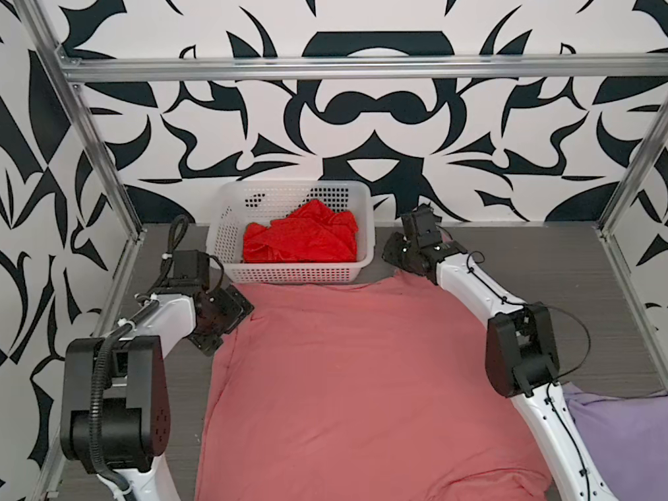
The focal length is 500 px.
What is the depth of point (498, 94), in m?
1.020
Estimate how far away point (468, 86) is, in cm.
100.7
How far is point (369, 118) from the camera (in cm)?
106.1
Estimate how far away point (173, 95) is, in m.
1.017
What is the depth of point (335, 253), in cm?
112.7
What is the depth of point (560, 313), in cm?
71.8
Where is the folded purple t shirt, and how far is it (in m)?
(657, 450), 0.861 m
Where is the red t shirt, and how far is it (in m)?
(314, 231), 1.143 m
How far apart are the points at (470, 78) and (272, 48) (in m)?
0.392
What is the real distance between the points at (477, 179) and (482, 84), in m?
0.248
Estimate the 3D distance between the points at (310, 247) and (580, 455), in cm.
67.3
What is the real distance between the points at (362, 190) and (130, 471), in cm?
81.5
